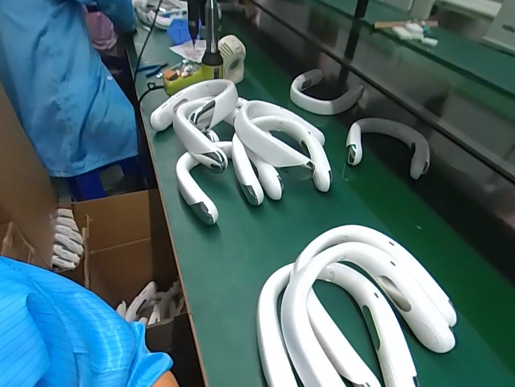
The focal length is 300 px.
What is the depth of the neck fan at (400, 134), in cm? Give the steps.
Edge pixels: (346, 138), (430, 157)
Real size ≈ 22.0 cm
Apparent size = sqrt((430 - 346)^2 + (157 - 138)^2) = 86 px
Distance from the camera = focal length * real size / apparent size = 300 * 22.0 / 86 = 76.7 cm
